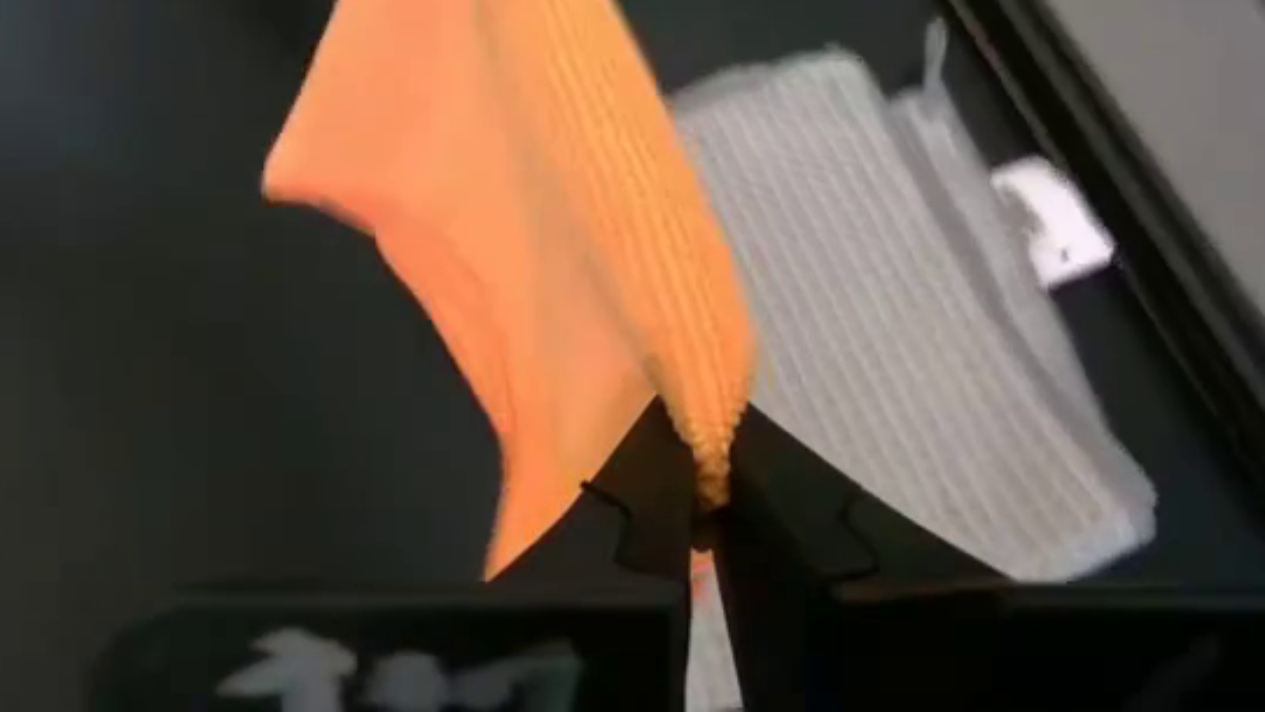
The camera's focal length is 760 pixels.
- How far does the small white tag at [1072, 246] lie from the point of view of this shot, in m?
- 0.28 metres
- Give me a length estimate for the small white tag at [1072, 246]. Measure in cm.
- 5 centimetres
